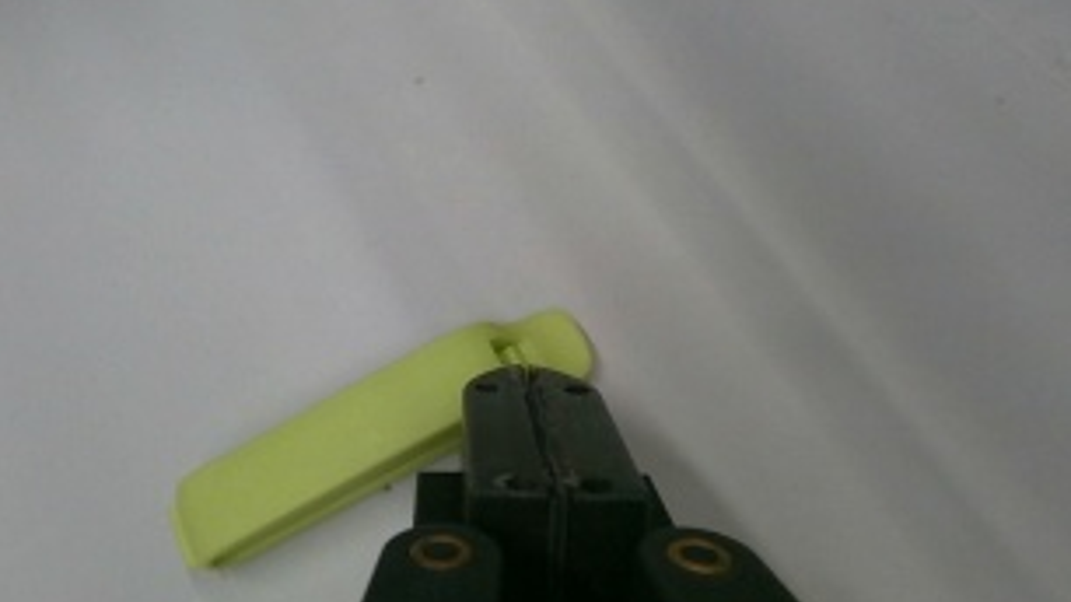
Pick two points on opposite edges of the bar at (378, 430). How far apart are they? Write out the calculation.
True span ≈ 6.7 cm
Edge pixels: (180, 537), (575, 325)
Span in the image = √((575 − 180)² + (537 − 325)²) = 448 px
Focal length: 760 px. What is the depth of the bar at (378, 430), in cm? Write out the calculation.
Distance from the camera = focal length × true span / span in the image = 760 × 6.7 / 448 = 11.4 cm
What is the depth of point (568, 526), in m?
0.071
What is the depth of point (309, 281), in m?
0.132
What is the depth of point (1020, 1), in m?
0.127
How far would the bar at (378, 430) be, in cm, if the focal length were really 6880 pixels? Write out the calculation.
Distance from the camera = focal length × true span / span in the image = 6880 × 6.7 / 448 = 102.9 cm
